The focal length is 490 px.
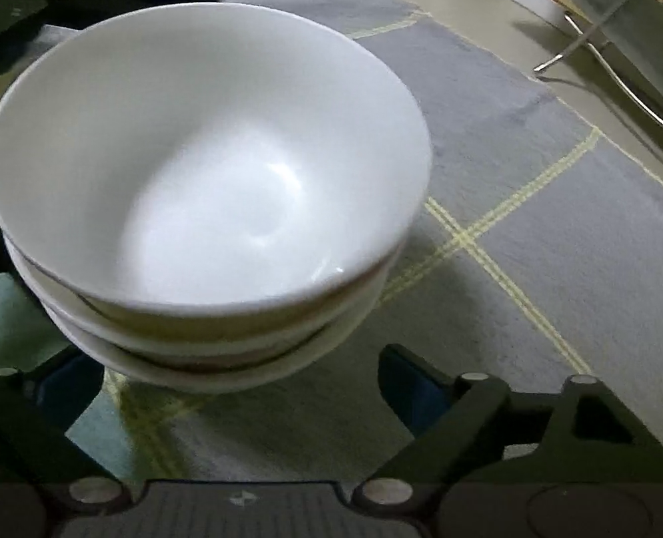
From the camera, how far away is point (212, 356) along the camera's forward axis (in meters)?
0.099

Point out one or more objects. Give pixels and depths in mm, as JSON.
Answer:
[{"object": "cleaver", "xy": [618, 21], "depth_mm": 262}, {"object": "table", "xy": [494, 0], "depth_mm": 394}]

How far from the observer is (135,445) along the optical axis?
0.485ft

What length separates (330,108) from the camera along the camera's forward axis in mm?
149

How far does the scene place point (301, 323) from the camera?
0.331 ft

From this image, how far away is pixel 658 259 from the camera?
9.41 inches

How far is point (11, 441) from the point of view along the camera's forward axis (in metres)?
0.060

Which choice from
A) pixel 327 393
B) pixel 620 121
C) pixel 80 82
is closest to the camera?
pixel 80 82

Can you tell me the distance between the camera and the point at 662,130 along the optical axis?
0.324 metres

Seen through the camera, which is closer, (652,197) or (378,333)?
(378,333)

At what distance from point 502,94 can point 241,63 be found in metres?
0.209

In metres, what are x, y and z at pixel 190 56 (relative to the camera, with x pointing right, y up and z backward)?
(-0.043, 0.068, -0.142)

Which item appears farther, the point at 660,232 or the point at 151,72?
the point at 660,232

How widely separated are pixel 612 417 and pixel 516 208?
0.177m

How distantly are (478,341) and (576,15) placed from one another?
0.253 m

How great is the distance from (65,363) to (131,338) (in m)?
0.025

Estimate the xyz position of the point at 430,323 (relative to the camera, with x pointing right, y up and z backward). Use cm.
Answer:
(3.9, -2.2, -19.4)

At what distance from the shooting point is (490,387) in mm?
97
